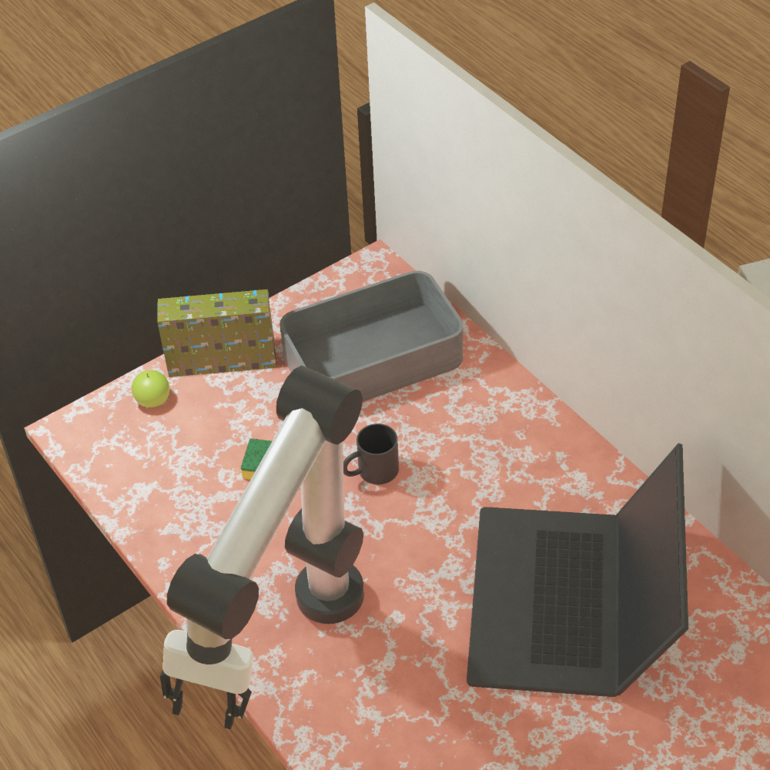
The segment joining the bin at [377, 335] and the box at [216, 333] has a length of 32 centimeters.
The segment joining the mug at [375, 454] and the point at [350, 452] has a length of 12 centimeters.
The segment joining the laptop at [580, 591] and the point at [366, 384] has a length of 57 centimeters.
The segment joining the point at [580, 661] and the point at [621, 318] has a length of 56 centimeters.
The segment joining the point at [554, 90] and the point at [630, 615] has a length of 279 centimeters.
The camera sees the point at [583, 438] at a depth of 277 centimeters.
